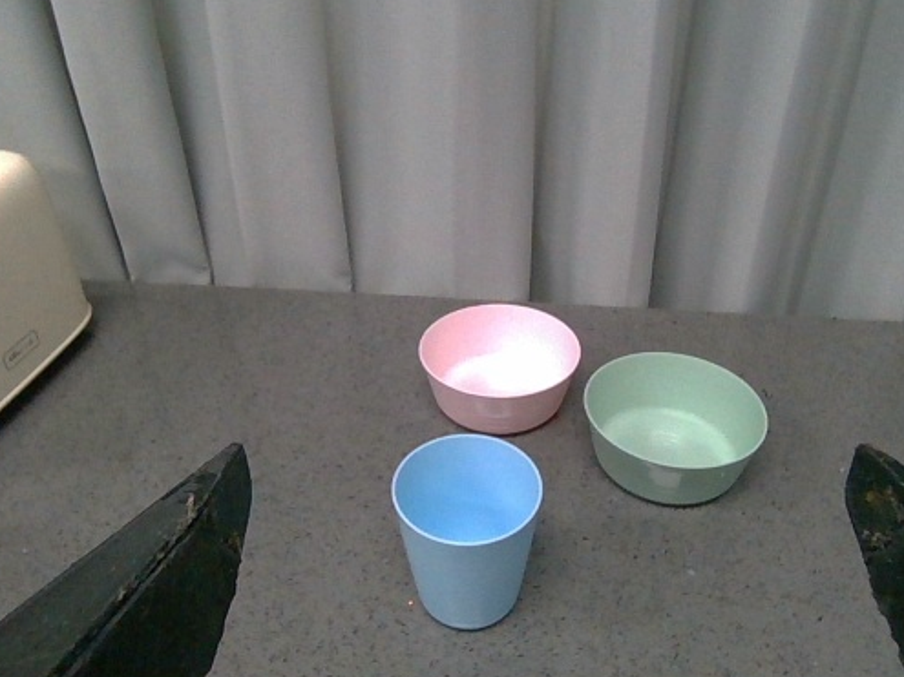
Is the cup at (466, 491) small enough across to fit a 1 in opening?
No
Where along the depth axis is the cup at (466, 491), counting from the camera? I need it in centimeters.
41.4 cm
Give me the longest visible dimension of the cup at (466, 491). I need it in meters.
0.101 m
